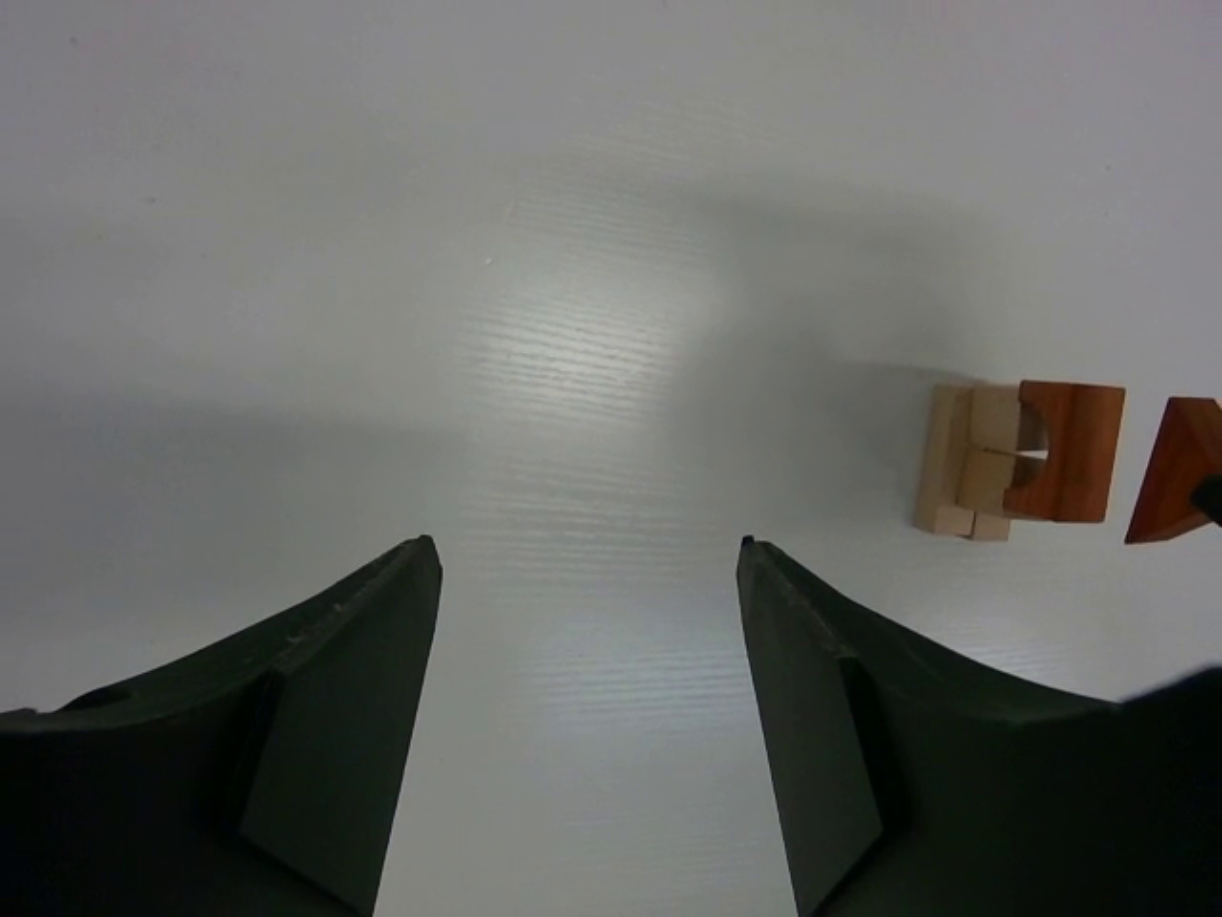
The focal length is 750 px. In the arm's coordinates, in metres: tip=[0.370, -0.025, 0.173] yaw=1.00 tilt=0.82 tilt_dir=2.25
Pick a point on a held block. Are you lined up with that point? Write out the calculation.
Held block: at (1175, 469)
Where the gripper would land, going straight down: (469, 467)
Gap right in the image ≈ 0.240 m
Gap up in the image ≈ 0.001 m
Image right, in the arm's axes = (cos(yaw), sin(yaw)) = (cos(1.00), sin(1.00)) = (0.540, 0.841)
Image up, in the arm's axes = (-sin(yaw), cos(yaw)) = (-0.841, 0.540)
Move = gap right × image right + gap up × image up = 0.240 × (0.540, 0.841) + 0.001 × (-0.841, 0.540) = (0.129, 0.202) m
Goal = tip + move = (0.370, -0.025) + (0.129, 0.202) = (0.499, 0.177) m
Length of the move = √(0.129² + 0.202²) = 0.240 m
Lined up (within 0.02 m)? 0.240 ≥ 0.02, so no
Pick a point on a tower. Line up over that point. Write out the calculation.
Tower: at (1001, 459)
Where the gripper would land, going straight down: (469, 467)
Gap right in the image ≈ 0.239 m
Gap up in the image ≈ -0.004 m
Image right, in the arm's axes = (cos(yaw), sin(yaw)) = (cos(1.00), sin(1.00)) = (0.540, 0.841)
Image up, in the arm's axes = (-sin(yaw), cos(yaw)) = (-0.841, 0.540)
Move = gap right × image right + gap up × image up = 0.239 × (0.540, 0.841) + (-0.004) × (-0.841, 0.540) = (0.132, 0.199) m
Goal = tip + move = (0.370, -0.025) + (0.132, 0.199) = (0.502, 0.174) m
Length of the move = √(0.132² + 0.199²) = 0.239 m
Lined up before the move (within 0.02 m)? 0.239 ≥ 0.02, so no
